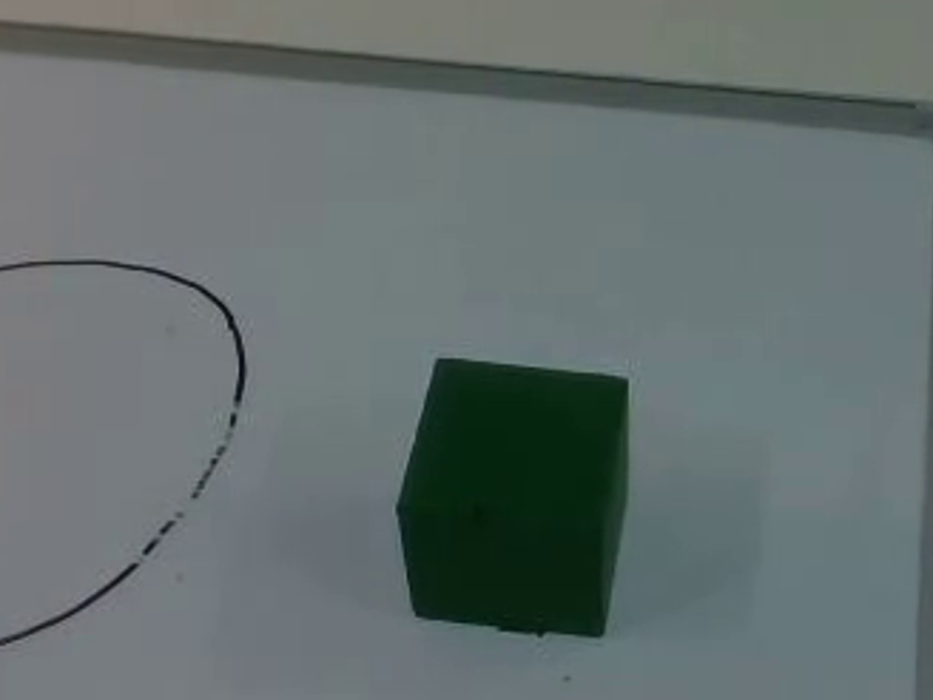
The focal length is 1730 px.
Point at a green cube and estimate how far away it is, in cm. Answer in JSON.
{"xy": [513, 499], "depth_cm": 41.2}
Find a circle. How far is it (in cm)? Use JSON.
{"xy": [9, 451], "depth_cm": 48.2}
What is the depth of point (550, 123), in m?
0.577
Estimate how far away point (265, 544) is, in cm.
46.2
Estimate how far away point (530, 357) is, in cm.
50.8
